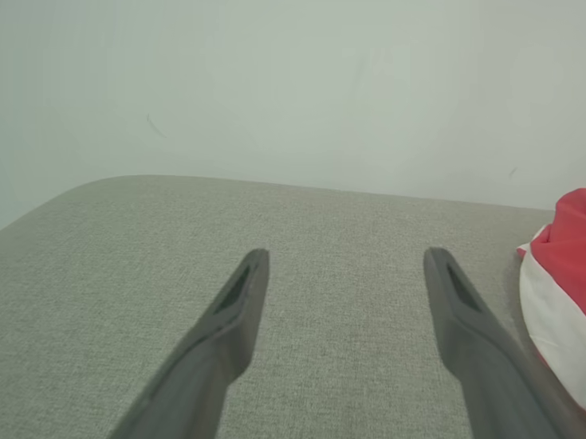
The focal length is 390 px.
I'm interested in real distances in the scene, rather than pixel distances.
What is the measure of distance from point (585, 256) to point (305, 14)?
18.83 inches

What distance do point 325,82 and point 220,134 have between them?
0.184m

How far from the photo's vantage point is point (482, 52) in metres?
0.535

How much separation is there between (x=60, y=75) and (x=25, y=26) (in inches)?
2.99

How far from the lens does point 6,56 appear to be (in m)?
0.634

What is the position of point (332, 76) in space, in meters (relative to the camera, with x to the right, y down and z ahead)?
(0.060, -0.211, 0.579)

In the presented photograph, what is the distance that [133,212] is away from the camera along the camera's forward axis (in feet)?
1.329

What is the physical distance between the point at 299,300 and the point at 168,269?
0.108 meters

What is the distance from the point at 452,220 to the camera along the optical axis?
392 millimetres

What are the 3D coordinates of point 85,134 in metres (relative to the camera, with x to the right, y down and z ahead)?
(-0.330, -0.136, 0.667)

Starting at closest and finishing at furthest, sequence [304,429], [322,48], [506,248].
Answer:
[304,429]
[506,248]
[322,48]

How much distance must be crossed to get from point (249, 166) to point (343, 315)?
0.433 metres

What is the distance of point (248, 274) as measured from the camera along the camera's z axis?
0.097 metres

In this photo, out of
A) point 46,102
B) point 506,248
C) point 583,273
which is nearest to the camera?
point 583,273

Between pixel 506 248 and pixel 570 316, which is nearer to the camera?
pixel 570 316

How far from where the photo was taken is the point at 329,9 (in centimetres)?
54.7

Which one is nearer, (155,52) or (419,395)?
(419,395)

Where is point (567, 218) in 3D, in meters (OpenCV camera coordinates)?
(0.215, -0.002, 0.277)

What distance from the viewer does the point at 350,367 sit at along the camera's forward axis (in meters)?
0.221

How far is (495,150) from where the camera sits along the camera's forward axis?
58.5 cm

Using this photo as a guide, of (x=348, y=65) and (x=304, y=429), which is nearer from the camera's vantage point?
(x=304, y=429)

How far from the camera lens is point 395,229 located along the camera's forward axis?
0.369 meters

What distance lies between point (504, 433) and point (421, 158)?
0.591 meters
